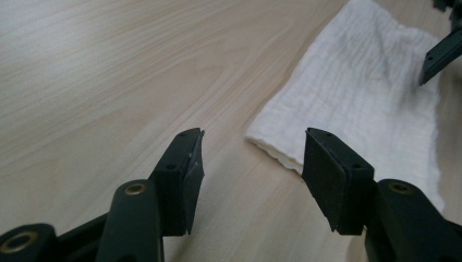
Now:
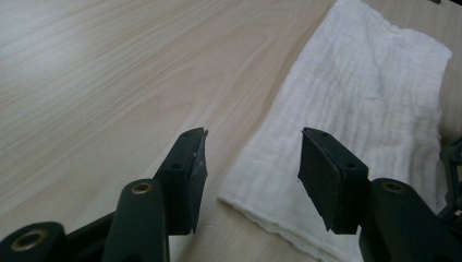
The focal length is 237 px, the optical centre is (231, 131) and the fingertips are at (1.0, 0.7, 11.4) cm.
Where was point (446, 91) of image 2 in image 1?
[445, 82]
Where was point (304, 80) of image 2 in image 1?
[320, 56]
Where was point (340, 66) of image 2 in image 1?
[351, 50]
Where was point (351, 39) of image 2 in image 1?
[362, 31]
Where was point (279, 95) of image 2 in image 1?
[298, 66]
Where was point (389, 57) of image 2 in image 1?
[395, 49]
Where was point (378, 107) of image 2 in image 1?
[383, 86]
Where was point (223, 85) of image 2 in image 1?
[250, 56]
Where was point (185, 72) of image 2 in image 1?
[217, 43]
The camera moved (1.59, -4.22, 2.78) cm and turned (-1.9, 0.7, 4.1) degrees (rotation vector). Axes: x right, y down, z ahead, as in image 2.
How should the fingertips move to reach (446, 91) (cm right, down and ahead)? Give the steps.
Same point in image 1: (445, 82)
Lens distortion: small
With the camera's turn undone = (445, 82) rotated by (1.9, -0.7, -4.1) degrees = (437, 59)
Parallax in y = 59 − 91 = -32 px
Pixels from centre = 59 − 131 = -72 px
Depth = (focal length × move down − pixels from centre × move ahead) ÷ parallax = (237 × (-4.22) − (-72) × 2.78) ÷ (-32) = (-1000.14 − (-200.16)) ÷ (-32) = -799.98 ÷ (-32) = 25.0 cm
Right of the camera ≈ 22.9 cm
Down from the camera ≈ -4.3 cm
From the fingertips = (right, down, depth) − fingertips = (22.9, -4.3, 25.0) − (1.0, 0.7, 11.4) = (21.9, -5.0, 13.6) cm
Between the fingers? no
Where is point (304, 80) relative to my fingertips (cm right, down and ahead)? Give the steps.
Same point in image 1: (320, 56)
Lens distortion: small
With the camera's turn undone = (320, 56) rotated by (1.9, -0.7, -4.1) degrees = (312, 41)
Parallax in y = 41 − 80 = -39 px
Pixels from centre = 41 − 131 = -90 px
Depth = (focal length × move down − pixels from centre × move ahead) ÷ parallax = (237 × (-4.22) − (-90) × 2.78) ÷ (-39) = (-1000.14 − (-250.2)) ÷ (-39) = -749.94 ÷ (-39) = 19.2 cm
Right of the camera = (x − centre x) × depth ÷ focal length = (304 − 231) × 19.2 ÷ 237 = 5.9 cm
Down from the camera = (y − centre y) × depth ÷ focal length = (80 − 131) × 19.2 ÷ 237 = -4.1 cm
From the fingertips = (right, down, depth) − fingertips = (5.9, -4.1, 19.2) − (1.0, 0.7, 11.4) = (4.9, -4.8, 7.8) cm
Between the fingers? no
